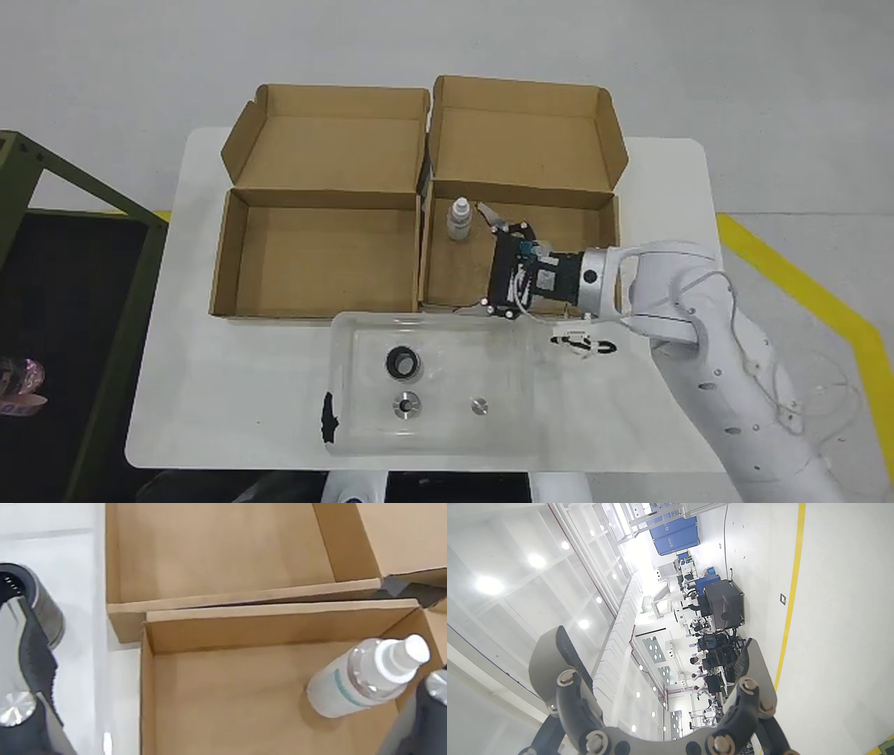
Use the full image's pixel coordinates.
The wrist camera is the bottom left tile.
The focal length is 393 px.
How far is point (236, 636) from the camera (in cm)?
30.8
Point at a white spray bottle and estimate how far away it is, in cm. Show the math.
Position in the image: (367, 677)
Edges: (355, 647), (383, 704)
Span in pixels = √((383 - 355)² + (704 - 647)²) = 64 px
Actual span ≈ 3.8 cm
Distance = focal length · actual span / span in pixels = 393 · 3.8 / 64 = 23.3 cm
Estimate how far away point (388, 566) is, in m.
0.32
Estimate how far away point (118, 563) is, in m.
0.33
